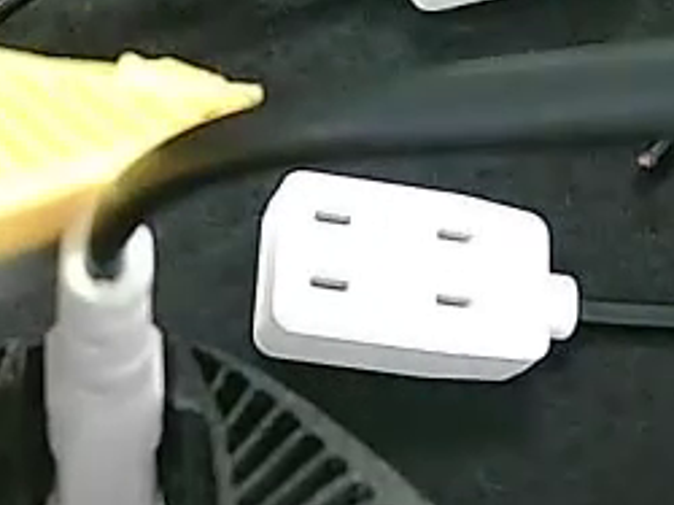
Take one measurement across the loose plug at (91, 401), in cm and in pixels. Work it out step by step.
Actual span ≈ 1.2 cm
Endpoints: (44, 401), (165, 401)
Span in the image = 165 − 44 = 121 px
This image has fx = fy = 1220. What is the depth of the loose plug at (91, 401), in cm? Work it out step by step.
Depth = focal length × actual span ÷ span in the image = 1220 × 1.2 ÷ 121 = 12.1 cm
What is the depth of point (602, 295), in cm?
22.6
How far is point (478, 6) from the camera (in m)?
0.25
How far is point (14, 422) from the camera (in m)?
0.12
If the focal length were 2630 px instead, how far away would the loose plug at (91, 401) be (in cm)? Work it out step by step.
Depth = focal length × actual span ÷ span in the image = 2630 × 1.2 ÷ 121 = 26.1 cm
